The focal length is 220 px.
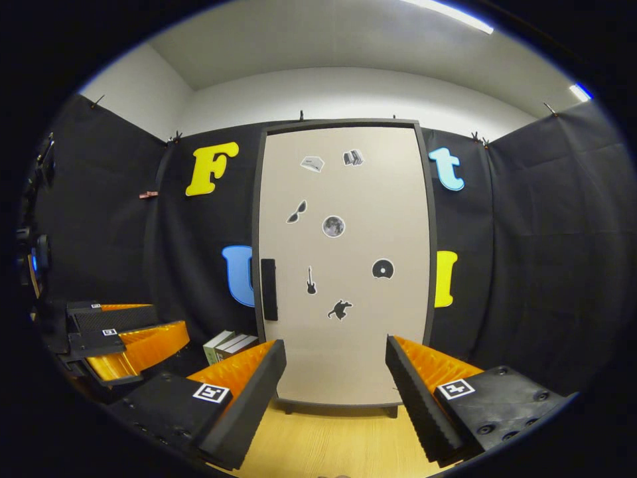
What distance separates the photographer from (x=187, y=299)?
896mm

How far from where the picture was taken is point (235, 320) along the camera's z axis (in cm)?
89.5

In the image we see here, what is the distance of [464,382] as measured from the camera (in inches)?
2.23

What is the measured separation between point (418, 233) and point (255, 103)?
121.9 cm

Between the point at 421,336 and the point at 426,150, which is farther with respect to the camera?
the point at 426,150

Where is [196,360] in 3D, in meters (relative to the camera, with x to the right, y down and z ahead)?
(-0.714, 0.770, 0.880)

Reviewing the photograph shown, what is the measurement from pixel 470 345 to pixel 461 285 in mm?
463

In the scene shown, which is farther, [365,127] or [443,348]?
[443,348]

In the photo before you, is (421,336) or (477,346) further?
(477,346)

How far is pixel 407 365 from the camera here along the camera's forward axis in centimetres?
9.5

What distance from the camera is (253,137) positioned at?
909 mm

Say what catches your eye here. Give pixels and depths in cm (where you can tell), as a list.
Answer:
- black handle (269, 289): 40.0 cm
- table (336, 445)
- tall beige cabinet door (346, 265): 40.2 cm

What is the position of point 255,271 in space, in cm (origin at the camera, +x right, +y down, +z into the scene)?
(-13.5, 7.9, 43.9)

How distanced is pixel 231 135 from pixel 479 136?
1450 millimetres

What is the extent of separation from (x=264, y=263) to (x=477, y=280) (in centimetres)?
104.1

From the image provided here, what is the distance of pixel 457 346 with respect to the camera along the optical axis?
0.859m

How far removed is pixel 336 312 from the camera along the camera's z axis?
0.401 metres

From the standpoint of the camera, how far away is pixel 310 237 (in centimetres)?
42.0
